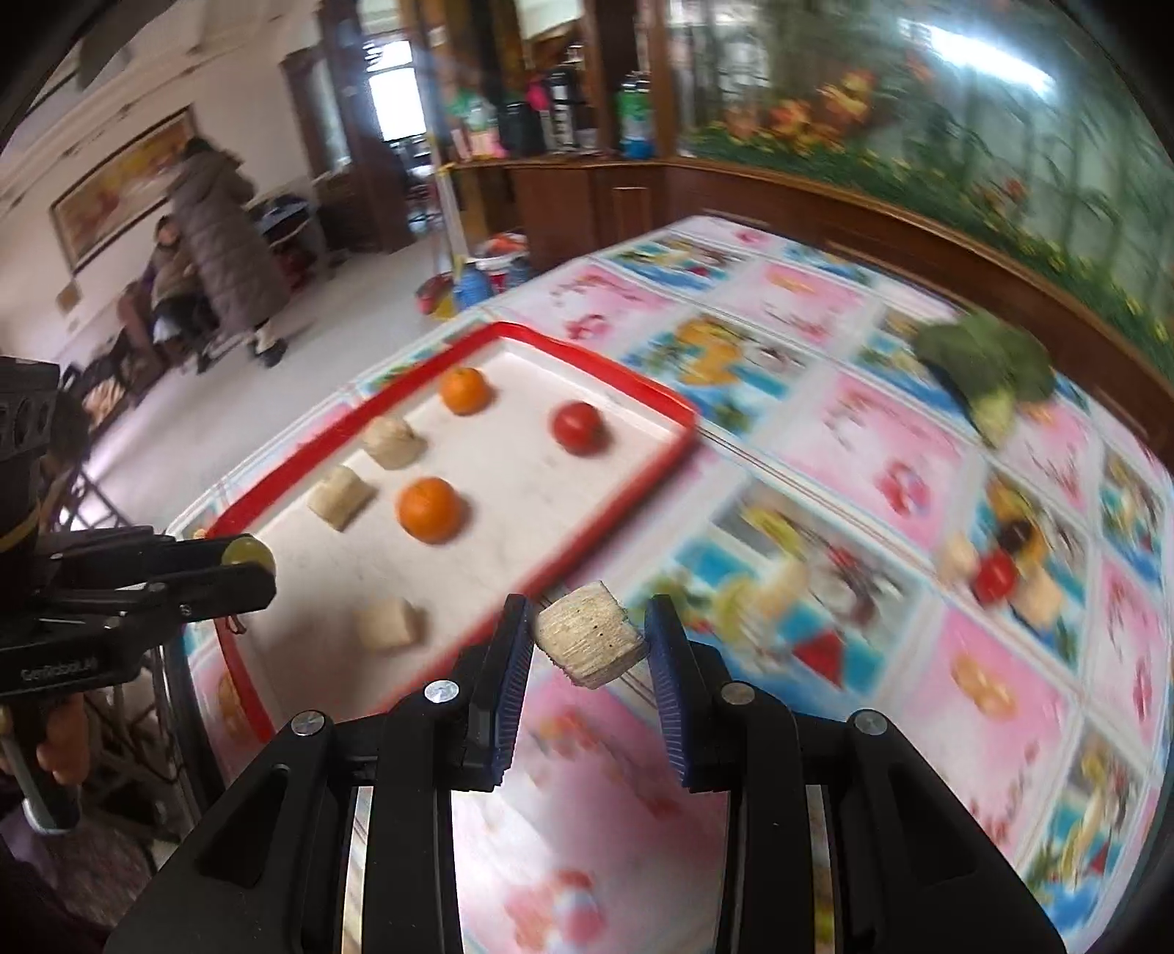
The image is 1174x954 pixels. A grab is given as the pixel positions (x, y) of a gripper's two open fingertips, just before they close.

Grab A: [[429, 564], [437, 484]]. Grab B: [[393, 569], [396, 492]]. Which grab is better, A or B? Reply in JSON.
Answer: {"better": "A", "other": "slips"}

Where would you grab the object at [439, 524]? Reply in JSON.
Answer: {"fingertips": [[392, 547], [478, 495]]}

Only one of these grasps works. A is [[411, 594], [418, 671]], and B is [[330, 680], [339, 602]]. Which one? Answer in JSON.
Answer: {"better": "A", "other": "misses"}

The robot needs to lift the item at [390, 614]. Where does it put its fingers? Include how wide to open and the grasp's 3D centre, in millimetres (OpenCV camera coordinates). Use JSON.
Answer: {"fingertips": [[337, 647], [462, 608]], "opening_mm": 74, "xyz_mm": [-95, 71, 208]}

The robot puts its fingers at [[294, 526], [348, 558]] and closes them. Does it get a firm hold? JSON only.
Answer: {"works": false, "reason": "slips"}

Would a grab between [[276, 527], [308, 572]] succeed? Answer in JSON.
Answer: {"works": false, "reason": "misses"}

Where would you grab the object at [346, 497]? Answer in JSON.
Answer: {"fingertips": [[314, 545], [383, 476]]}

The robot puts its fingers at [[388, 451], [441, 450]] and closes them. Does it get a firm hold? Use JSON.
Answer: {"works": false, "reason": "finger_hits_object"}

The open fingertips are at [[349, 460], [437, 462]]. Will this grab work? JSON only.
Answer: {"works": true}

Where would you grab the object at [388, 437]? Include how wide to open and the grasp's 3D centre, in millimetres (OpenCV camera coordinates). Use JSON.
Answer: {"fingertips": [[351, 459], [444, 450]], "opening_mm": 75, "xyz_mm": [-128, -24, 290]}

